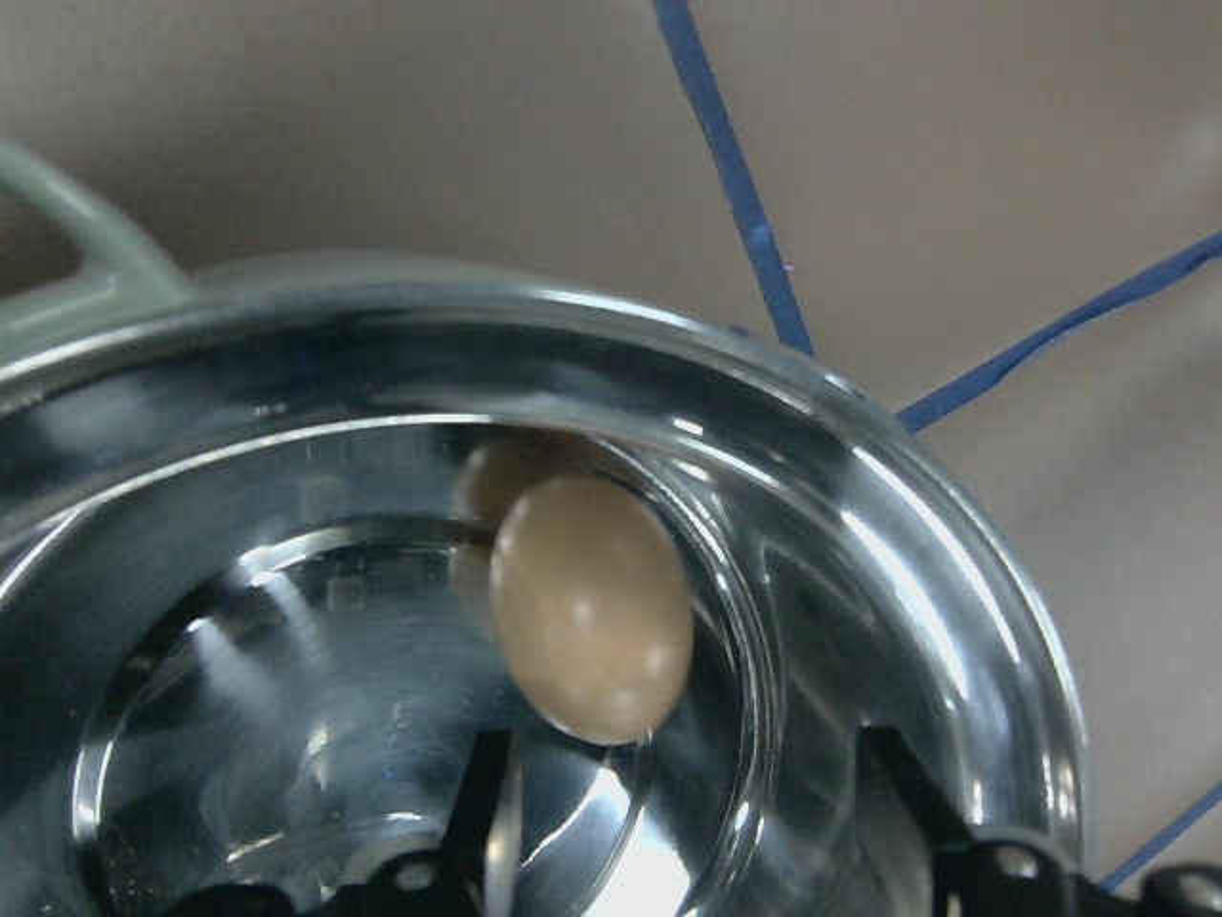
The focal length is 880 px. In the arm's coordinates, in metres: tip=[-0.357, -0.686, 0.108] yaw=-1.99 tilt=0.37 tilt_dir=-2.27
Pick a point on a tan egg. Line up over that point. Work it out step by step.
Tan egg: at (592, 602)
Spot straight below the gripper: (637, 720)
Offset right in the picture ≈ -0.007 m
Offset up in the picture ≈ 0.024 m
Picture right, in the arm's axes = (cos(yaw), sin(yaw)) = (cos(-1.99), sin(-1.99)) = (-0.407, -0.913)
Picture up, in the arm's axes = (-sin(yaw), cos(yaw)) = (0.913, -0.407)
Move = offset right · picture right + offset up · picture up = -0.007 · (-0.407, -0.913) + 0.024 · (0.913, -0.407) = (0.025, -0.003) m
Target = tip + move = (-0.357, -0.686) + (0.025, -0.003) = (-0.332, -0.689) m
Length of the move = √(0.025² + (-0.003)²) = 0.025 m
Lined up before moving (within 0.02 m)? 0.025 ≥ 0.02, so no
